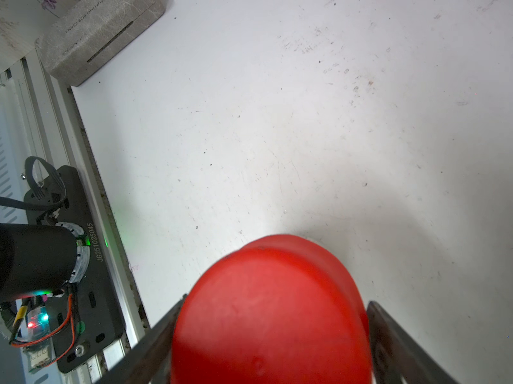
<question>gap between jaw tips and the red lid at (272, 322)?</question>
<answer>0.03 m</answer>
